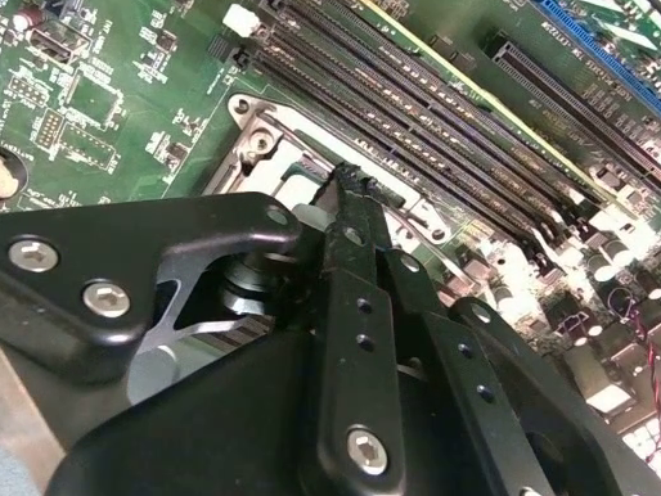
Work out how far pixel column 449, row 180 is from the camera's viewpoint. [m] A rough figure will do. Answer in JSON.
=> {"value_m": 0.20}
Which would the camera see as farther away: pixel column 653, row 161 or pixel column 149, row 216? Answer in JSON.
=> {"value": "pixel column 653, row 161"}
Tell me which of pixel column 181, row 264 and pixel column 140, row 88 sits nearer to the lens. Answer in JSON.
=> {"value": "pixel column 181, row 264"}
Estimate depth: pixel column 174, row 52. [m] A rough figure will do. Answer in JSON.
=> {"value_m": 0.17}
